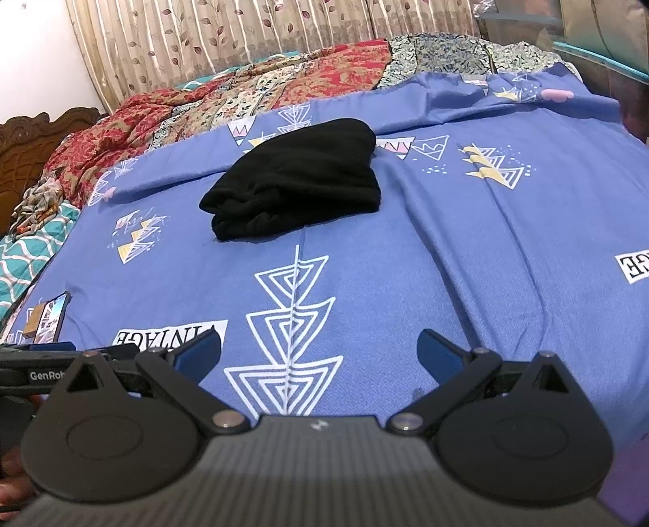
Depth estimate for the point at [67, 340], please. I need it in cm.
31.5cm
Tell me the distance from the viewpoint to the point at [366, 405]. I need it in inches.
7.2in
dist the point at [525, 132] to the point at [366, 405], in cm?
50.5cm
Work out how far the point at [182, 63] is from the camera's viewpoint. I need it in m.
1.145m
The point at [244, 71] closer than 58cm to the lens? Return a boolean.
False
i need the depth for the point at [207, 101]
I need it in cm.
79.9cm
